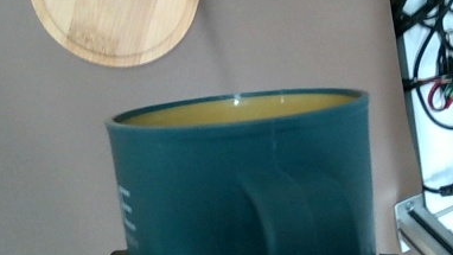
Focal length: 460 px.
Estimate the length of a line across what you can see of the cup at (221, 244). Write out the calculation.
Actual size: about 6.2 cm
Endpoints: (129, 249), (374, 237)
Apparent size = sqrt((374 - 129)^2 + (249 - 237)^2) = 245 px
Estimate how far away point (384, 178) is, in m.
0.560
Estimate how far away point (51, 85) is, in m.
0.406
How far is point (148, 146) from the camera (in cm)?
10.2
